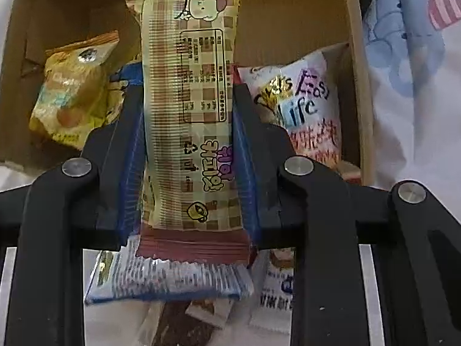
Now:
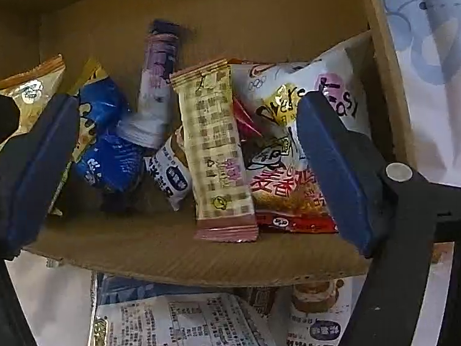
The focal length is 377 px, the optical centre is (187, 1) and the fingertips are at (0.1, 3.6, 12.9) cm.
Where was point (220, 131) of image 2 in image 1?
[224, 109]
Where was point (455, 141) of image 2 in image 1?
[417, 142]
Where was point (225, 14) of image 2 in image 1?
[242, 26]
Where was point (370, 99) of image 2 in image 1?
[347, 93]
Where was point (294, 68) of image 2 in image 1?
[284, 64]
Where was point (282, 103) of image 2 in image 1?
[274, 88]
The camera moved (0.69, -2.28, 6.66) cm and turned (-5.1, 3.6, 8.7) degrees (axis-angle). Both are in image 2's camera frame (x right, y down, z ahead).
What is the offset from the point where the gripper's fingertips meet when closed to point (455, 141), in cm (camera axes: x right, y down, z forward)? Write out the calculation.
Match in image 1: (417, 142)
Lens distortion: too large to triangulate
Depth ~ 15.2 cm
Right of the camera ~ 14.3 cm
Down from the camera ~ 7.4 cm
Offset = (right, down, depth) - fingertips = (14.3, 7.4, 15.2) - (0.1, 3.6, 12.9) = (14.2, 3.8, 2.3) cm
Is that point where the fingertips would close? no
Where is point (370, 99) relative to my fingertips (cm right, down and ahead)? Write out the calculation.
Match in image 1: (347, 93)
Lens distortion: noticeable, but triangulation still works here
Corrected for the turn = (347, 93) rotated by (5.1, -3.6, -8.7) degrees = (327, 34)
Disparity in y = 34 - 99 = -65 px
Pixels from centre = 34 - 1 = 33 px
Depth = (focal length * move down - pixels from centre * move ahead) / disparity = (377 * (-2.28) - 33 * 6.66) / (-65) = (-859.56 - 219.78) / (-65) = -1079.34 / (-65) = 16.6 cm
Right of the camera ~ 9.1 cm
Down from the camera ~ 4.9 cm
Offset = (right, down, depth) - fingertips = (9.1, 4.9, 16.6) - (0.1, 3.6, 12.9) = (9.0, 1.3, 3.7) cm
Is that point where the fingertips would close? no
